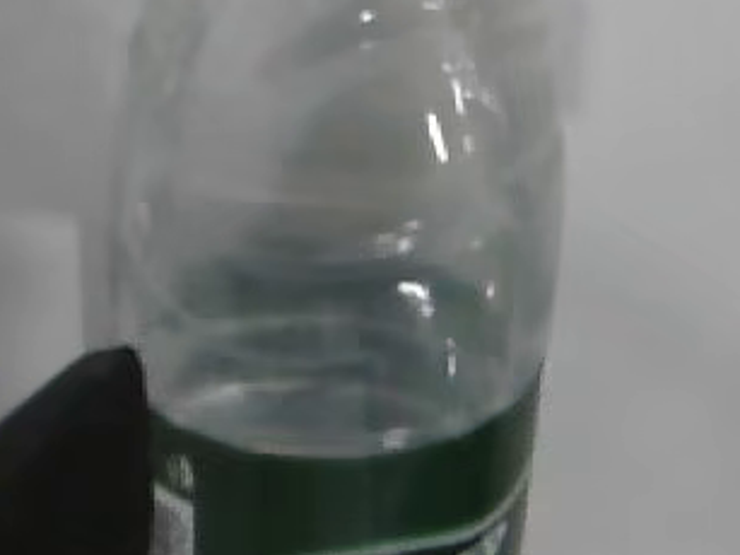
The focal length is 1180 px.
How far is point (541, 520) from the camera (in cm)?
21.0
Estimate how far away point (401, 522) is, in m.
0.142
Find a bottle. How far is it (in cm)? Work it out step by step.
Pixel: (343, 145)
Edges: (119, 164), (560, 164)
Size in the image = 560 - 119 = 441 px
Actual size: about 6.9 cm
Depth = focal length * actual size / size in the image = 1180 * 6.9 / 441 = 18.5 cm
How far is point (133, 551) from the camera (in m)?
0.116
